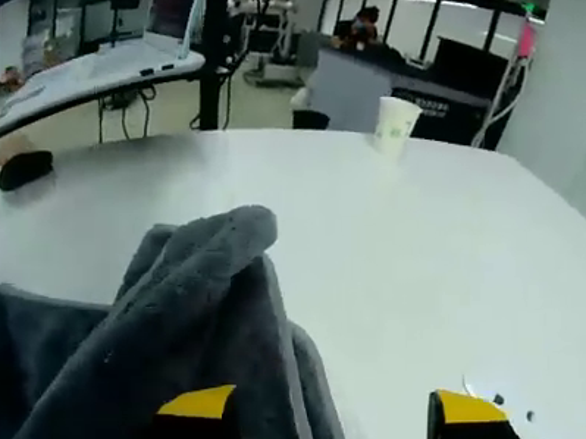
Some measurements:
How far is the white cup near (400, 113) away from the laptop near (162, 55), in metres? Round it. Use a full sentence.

Taking depth into account, the white cup near (400, 113) and the laptop near (162, 55) are 0.36 m apart.

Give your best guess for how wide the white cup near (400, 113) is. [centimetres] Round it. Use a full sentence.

The white cup near (400, 113) is approximately 6 cm in width.

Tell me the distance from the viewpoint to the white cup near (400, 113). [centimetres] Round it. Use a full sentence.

The range from the camera to the white cup near (400, 113) is 46 cm.

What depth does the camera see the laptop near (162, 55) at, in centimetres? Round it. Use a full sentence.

The laptop near (162, 55) appears at a camera distance of 28 cm.

